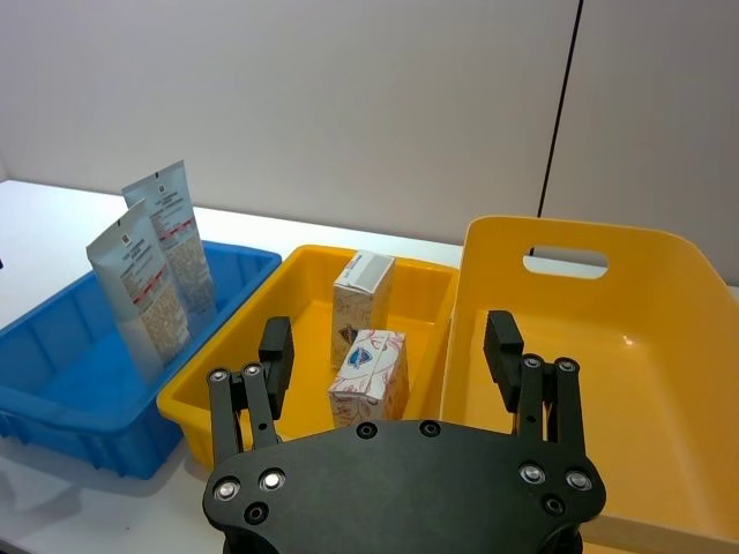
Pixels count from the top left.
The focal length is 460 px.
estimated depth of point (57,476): 34.4 centimetres
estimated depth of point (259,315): 42.0 centimetres
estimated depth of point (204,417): 30.4 centimetres
